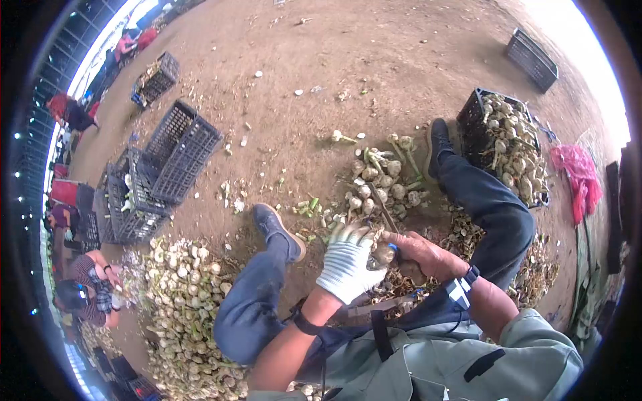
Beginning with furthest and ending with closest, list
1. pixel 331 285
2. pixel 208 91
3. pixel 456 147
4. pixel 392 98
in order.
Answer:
pixel 208 91 → pixel 392 98 → pixel 456 147 → pixel 331 285

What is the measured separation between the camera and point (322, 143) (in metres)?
0.84

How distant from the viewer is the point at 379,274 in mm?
334

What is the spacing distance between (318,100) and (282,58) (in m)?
0.43

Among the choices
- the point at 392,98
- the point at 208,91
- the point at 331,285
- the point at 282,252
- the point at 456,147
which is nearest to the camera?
the point at 331,285

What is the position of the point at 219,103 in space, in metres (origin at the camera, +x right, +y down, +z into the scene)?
(-0.614, -0.529, 1.013)

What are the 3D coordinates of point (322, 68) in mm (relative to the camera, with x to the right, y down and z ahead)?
(-7, -659, 938)

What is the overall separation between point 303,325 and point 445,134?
800 millimetres

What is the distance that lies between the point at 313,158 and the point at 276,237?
0.36m

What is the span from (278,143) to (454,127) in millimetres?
806

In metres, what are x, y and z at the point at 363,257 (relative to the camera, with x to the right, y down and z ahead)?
(0.067, 0.108, 0.328)

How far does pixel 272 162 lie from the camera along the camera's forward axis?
0.86 metres

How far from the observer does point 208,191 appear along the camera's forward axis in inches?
34.80

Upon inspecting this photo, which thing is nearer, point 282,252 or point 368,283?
point 368,283

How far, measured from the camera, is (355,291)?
315 mm

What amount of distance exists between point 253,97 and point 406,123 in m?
0.78

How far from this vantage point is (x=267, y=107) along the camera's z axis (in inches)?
36.97

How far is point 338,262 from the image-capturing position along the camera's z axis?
331 millimetres

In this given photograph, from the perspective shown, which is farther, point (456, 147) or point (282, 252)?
point (456, 147)

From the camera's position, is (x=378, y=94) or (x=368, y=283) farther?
(x=378, y=94)

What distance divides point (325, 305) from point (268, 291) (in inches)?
7.90

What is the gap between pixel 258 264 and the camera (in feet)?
1.59

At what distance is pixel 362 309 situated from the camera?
0.65 m
